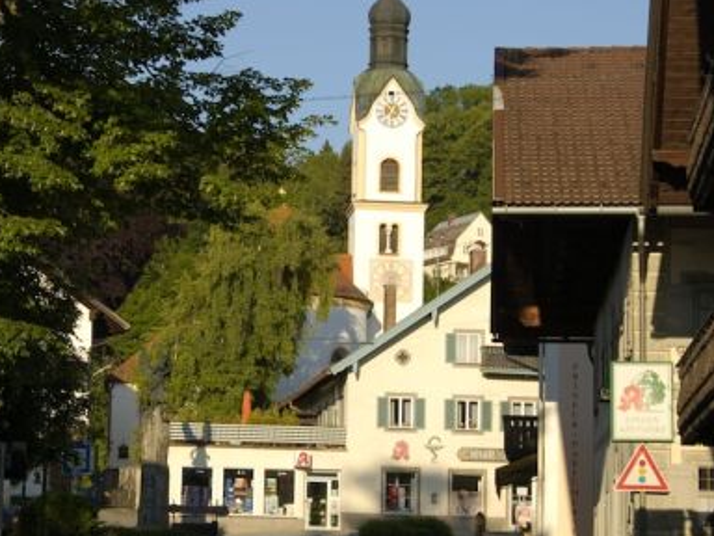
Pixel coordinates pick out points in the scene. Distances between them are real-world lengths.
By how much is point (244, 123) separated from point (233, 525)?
2039 inches

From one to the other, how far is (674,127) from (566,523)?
18621mm

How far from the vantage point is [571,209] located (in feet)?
100

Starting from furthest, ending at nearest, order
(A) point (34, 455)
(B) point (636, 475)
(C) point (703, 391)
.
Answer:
(A) point (34, 455)
(B) point (636, 475)
(C) point (703, 391)

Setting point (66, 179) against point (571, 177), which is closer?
point (66, 179)

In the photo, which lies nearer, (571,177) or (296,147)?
(296,147)

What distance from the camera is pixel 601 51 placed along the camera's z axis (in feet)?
117

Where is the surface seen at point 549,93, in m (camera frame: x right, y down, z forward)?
(2.89, -2.61, 32.95)

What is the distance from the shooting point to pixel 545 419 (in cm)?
4487

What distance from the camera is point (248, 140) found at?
83.9ft

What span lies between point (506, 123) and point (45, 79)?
31.2ft

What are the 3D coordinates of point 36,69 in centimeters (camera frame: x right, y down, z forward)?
(-344, -212, 2346)

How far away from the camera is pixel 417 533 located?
241ft

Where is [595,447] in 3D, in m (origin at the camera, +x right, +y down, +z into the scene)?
(4.39, 3.30, 40.34)

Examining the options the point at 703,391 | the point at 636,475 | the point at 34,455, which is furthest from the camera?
the point at 34,455

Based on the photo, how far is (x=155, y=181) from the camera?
24395 mm

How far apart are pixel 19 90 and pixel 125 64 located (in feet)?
4.39

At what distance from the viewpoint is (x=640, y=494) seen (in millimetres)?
30897

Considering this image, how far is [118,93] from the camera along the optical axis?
78.3 ft

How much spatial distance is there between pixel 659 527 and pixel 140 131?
36.6 ft

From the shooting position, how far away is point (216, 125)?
25278mm

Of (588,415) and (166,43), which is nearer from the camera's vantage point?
(166,43)

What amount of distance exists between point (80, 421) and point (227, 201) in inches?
824
